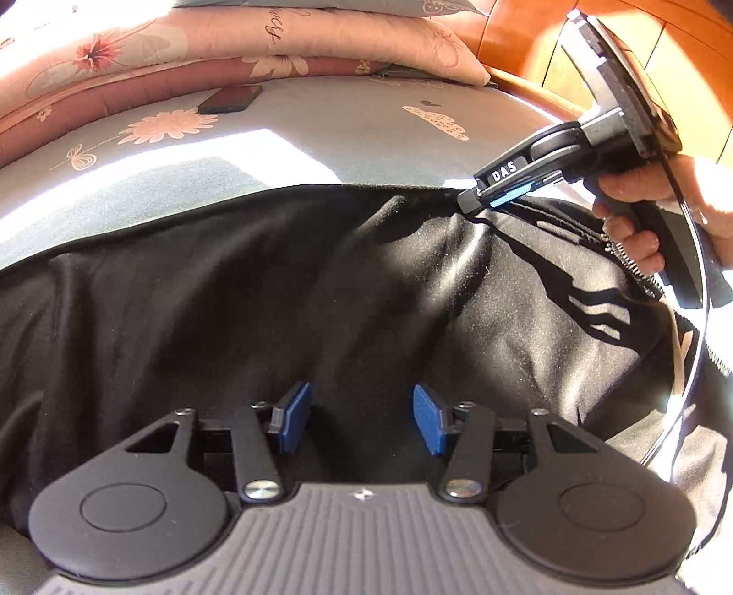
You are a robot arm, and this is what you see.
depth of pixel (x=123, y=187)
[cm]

approximately 25.3cm

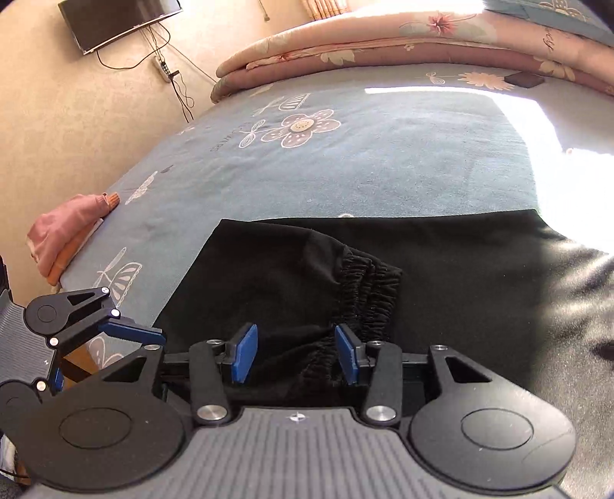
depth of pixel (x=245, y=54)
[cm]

approximately 99.8cm

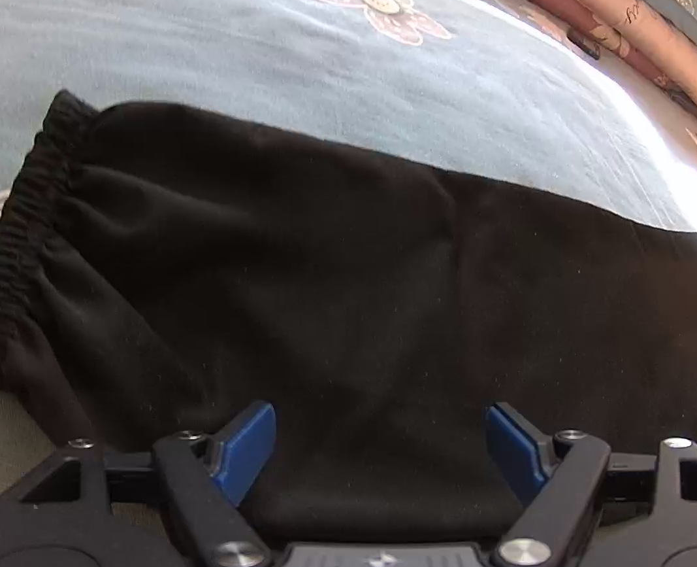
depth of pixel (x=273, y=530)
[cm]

approximately 14.6cm

